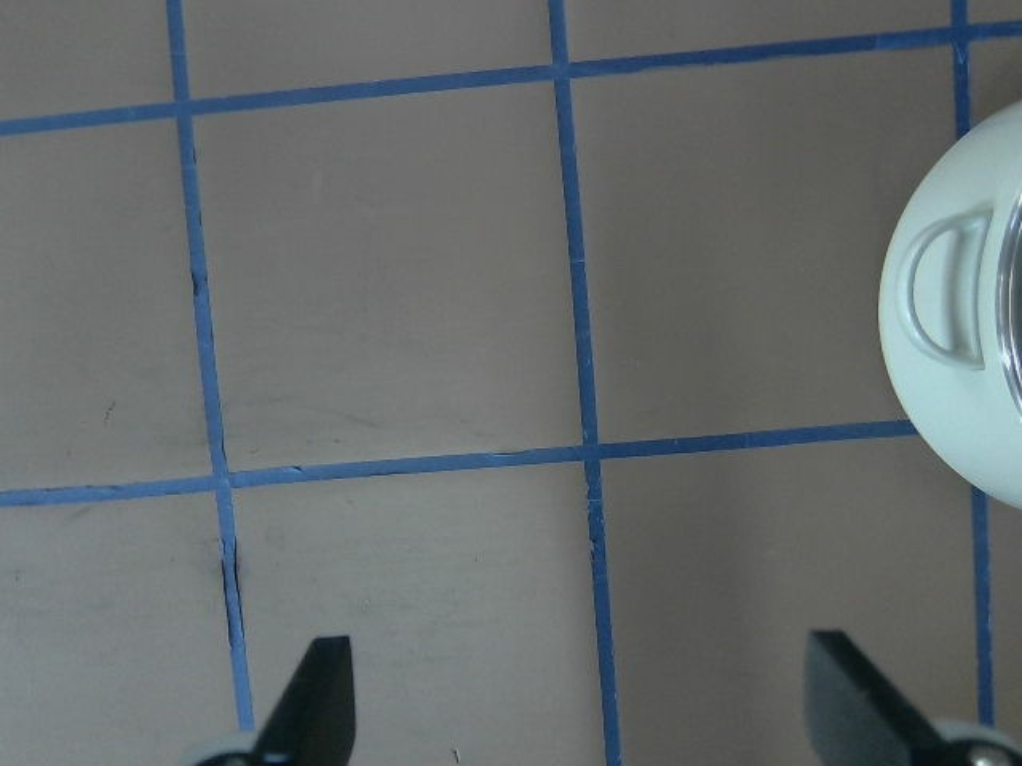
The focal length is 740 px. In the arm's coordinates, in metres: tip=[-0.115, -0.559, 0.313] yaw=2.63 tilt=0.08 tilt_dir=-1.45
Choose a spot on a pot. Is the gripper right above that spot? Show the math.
Pot: at (952, 270)
Where the gripper would land: (557, 454)
Gap right in the image ≈ 0.184 m
Gap up in the image ≈ 0.102 m
Image right, in the arm's axes = (cos(yaw), sin(yaw)) = (cos(2.63), sin(2.63)) = (-0.872, 0.490)
Image up, in the arm's axes = (-sin(yaw), cos(yaw)) = (-0.490, -0.872)
Move = gap right · image right + gap up · image up = 0.184 · (-0.872, 0.490) + 0.102 · (-0.490, -0.872) = (-0.210, 0.001) m
New position = tip + move = (-0.115, -0.559) + (-0.210, 0.001) = (-0.325, -0.558) m
Length of the move = √((-0.210)² + 0.001²) = 0.210 m
Lined up (within 0.02 m)? 0.210 ≥ 0.02, so no
